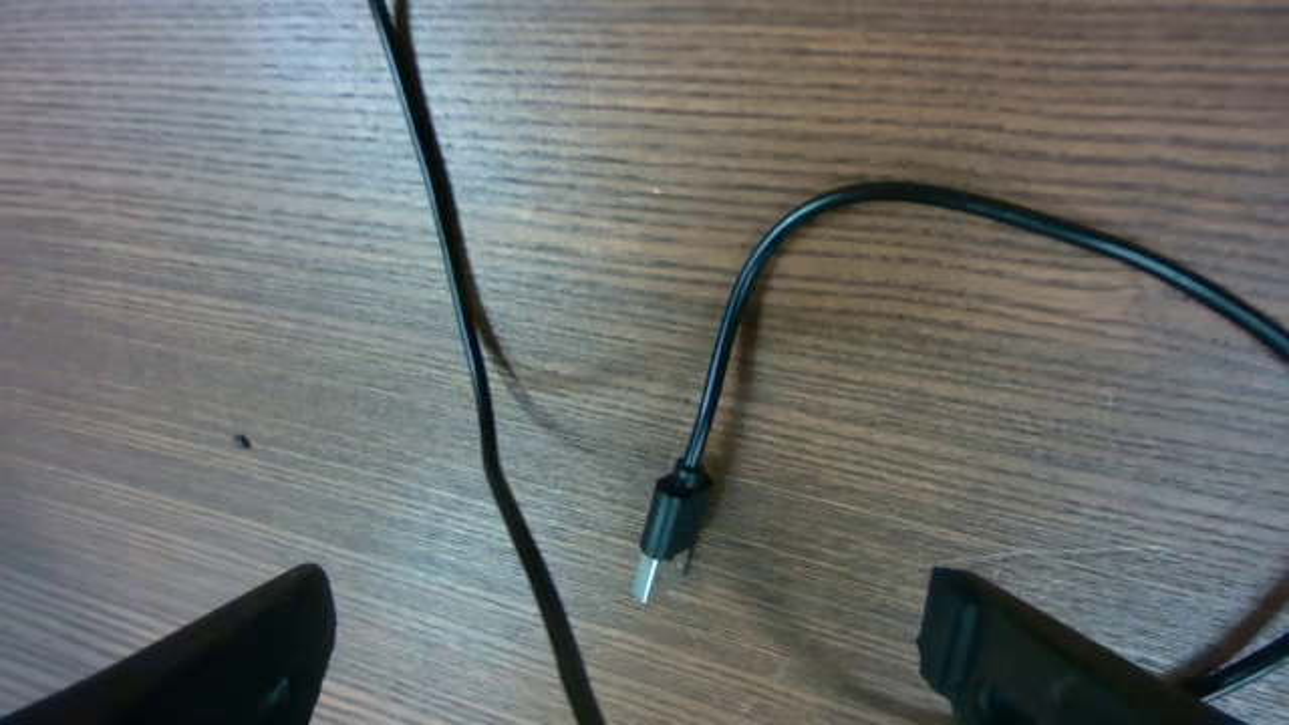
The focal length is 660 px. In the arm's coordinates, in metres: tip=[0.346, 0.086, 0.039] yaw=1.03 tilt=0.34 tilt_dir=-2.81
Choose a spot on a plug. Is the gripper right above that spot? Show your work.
Plug: at (681, 492)
Where the gripper would land: (693, 488)
Gap right in the picture ~ -0.002 m
Gap up in the picture ~ 0.000 m
Picture right, in the arm's axes = (cos(yaw), sin(yaw)) = (cos(1.03), sin(1.03)) = (0.515, 0.857)
Picture up, in the arm's axes = (-sin(yaw), cos(yaw)) = (-0.857, 0.515)
Move = gap right * picture right + gap up * picture up = -0.002 * (0.515, 0.857) + 0.000 * (-0.857, 0.515) = (-0.001, -0.002) m
Goal = tip + move = (0.346, 0.086) + (-0.001, -0.002) = (0.345, 0.084) m
Length of the move = sqrt((-0.001)**2 + (-0.002)**2) = 0.002 m
Lined up (within 0.02 m)? 0.002 < 0.02, so yes
